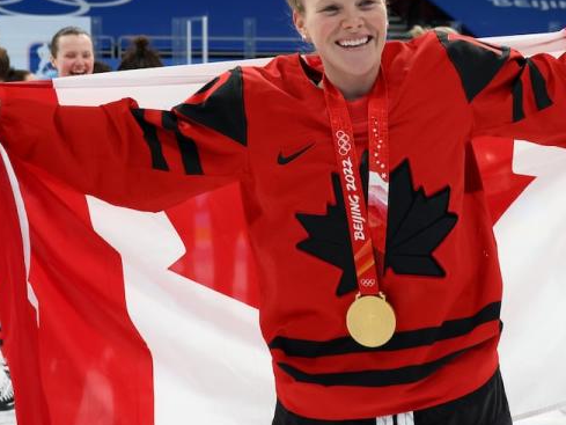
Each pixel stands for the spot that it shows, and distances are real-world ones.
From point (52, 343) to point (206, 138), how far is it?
2.37ft

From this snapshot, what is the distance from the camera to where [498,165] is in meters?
2.90

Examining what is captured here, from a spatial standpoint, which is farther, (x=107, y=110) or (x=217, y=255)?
(x=217, y=255)

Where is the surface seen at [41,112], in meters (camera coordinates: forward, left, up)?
(2.36, 0.47, 0.19)

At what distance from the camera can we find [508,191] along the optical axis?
9.65 feet

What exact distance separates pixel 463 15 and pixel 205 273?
1583cm

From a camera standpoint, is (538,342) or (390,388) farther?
(538,342)

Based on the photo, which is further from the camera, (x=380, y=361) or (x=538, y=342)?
(x=538, y=342)

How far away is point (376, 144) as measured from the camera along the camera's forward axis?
2.05 meters

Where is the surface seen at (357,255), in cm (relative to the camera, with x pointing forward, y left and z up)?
(204, -12, -7)

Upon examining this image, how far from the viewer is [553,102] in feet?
7.51

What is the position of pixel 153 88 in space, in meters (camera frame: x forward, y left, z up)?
(2.94, 0.31, 0.30)

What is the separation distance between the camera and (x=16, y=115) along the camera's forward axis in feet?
7.74

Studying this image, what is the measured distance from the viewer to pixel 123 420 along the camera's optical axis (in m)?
2.70

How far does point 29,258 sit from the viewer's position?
8.94 feet

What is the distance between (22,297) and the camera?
263cm

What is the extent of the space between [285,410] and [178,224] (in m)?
0.76

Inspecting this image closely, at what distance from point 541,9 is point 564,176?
16.3 m

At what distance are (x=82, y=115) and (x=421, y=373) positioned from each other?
0.82 m

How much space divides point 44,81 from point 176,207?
16.0 inches

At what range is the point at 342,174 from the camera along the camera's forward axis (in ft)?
6.72
